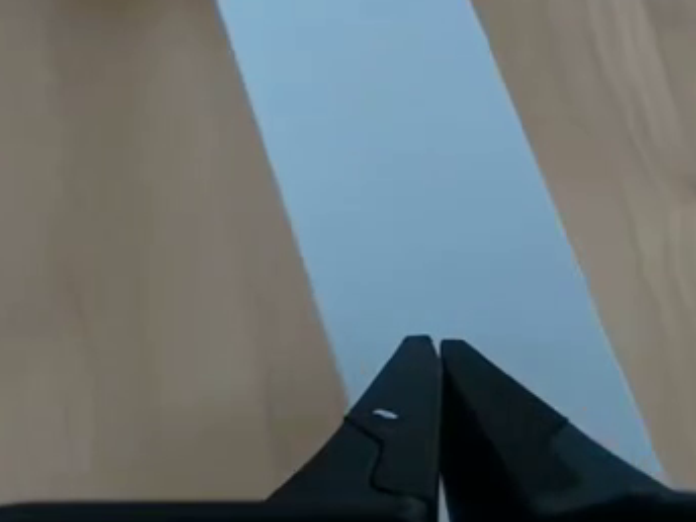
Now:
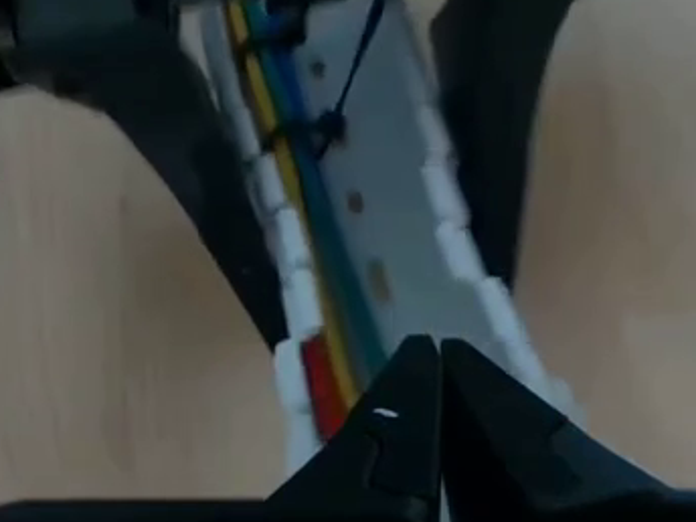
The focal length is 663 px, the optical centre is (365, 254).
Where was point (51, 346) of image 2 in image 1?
out of view
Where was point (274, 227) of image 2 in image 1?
moved
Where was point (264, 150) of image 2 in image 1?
moved
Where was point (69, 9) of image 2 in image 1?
moved
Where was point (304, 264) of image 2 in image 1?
moved
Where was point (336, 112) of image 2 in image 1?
moved
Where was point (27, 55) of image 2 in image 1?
moved
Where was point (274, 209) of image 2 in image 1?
moved
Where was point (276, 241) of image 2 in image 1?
moved
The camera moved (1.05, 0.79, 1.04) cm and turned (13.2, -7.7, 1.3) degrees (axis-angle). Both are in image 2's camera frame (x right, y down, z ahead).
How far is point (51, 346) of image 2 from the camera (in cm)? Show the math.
Same point in image 1: out of view, so can't triangulate
Estimated depth ≈ 18.3 cm
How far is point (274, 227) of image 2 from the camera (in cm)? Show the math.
Same point in image 1: it moved, so can't triangulate
Estimated depth ≈ 14.2 cm
